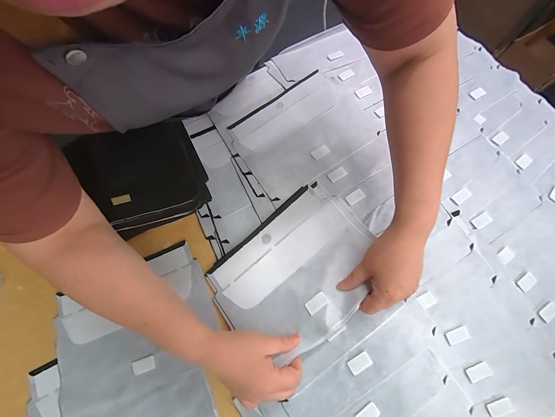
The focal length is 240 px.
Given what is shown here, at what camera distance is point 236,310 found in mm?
388

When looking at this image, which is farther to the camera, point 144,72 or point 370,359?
point 370,359

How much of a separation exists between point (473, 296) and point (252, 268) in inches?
13.94

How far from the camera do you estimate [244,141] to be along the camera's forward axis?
474 mm

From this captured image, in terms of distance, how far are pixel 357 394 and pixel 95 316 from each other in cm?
43.5

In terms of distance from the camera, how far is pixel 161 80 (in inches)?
9.94

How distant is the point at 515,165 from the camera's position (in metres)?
0.442

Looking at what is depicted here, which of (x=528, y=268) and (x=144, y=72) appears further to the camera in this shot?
(x=528, y=268)

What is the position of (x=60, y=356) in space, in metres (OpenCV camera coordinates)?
(-0.345, 0.236, 0.379)

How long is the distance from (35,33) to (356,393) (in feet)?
1.671

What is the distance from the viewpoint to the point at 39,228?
9.19 inches

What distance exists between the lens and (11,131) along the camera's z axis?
0.183m

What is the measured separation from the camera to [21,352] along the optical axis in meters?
0.385

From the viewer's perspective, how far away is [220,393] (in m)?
0.361

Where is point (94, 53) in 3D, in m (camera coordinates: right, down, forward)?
(-0.147, -0.125, 0.191)

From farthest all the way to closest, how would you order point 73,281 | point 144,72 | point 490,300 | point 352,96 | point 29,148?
point 352,96
point 490,300
point 73,281
point 144,72
point 29,148

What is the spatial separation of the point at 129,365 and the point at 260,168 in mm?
389

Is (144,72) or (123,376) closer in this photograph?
(144,72)

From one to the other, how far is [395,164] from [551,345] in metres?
0.379

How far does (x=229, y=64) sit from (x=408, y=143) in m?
0.232

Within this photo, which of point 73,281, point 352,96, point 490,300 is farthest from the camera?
point 352,96

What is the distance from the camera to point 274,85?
1.707 feet

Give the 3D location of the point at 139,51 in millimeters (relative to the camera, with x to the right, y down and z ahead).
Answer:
(-124, -142, 214)
